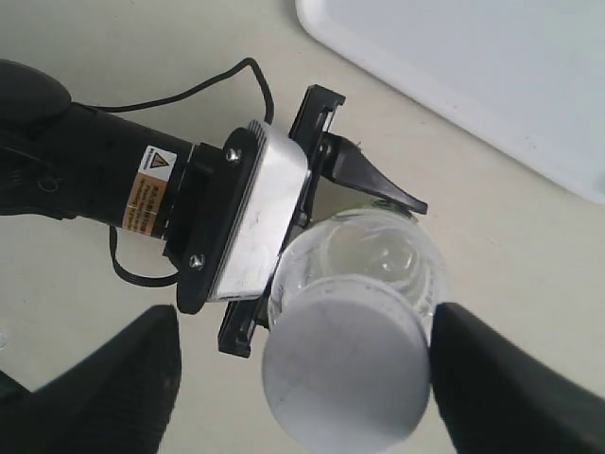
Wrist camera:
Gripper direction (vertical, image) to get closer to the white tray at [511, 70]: up.
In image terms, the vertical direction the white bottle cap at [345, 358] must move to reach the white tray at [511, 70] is up.
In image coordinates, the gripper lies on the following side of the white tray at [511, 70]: left.
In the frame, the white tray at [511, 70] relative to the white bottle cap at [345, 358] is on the right.
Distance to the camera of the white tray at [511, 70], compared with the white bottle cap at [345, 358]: farther.
